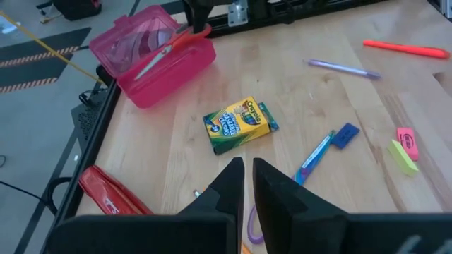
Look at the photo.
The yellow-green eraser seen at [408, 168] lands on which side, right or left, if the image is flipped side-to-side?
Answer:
Left
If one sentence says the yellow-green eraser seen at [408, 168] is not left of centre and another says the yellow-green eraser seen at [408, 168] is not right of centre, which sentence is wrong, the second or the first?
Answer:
The second
